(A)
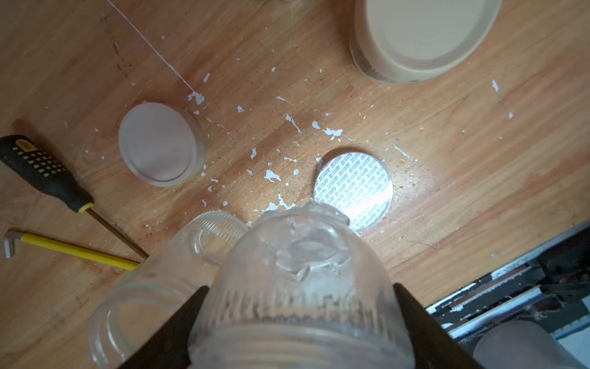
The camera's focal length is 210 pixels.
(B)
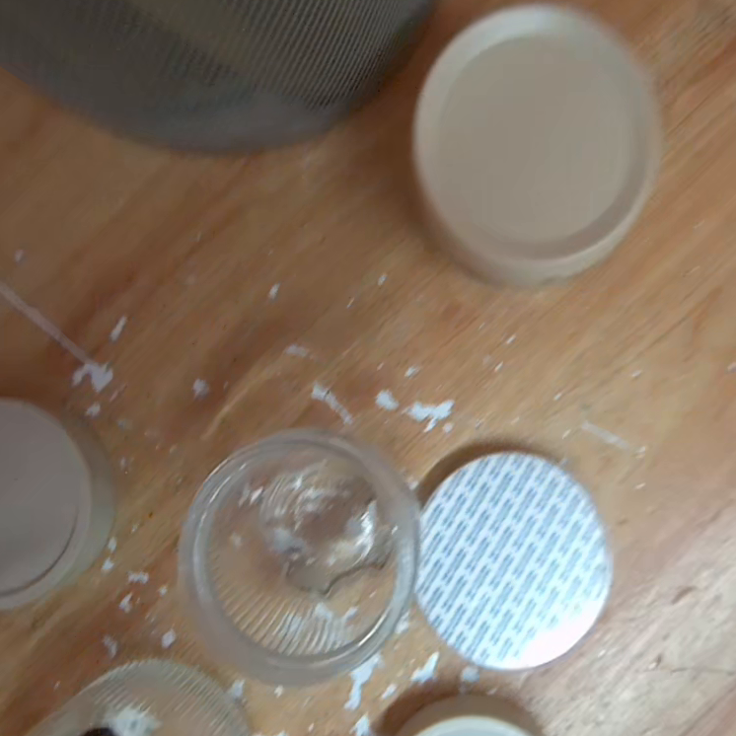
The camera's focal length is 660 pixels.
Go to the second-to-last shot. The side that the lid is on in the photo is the left.
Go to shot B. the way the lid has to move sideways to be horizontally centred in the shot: left.
